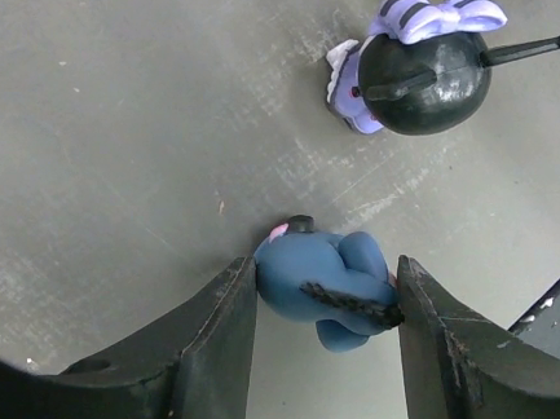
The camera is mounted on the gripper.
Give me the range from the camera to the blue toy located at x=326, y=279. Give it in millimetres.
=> Depth: 131 millimetres.
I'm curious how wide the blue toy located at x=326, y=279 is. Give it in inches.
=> roughly 1.3 inches
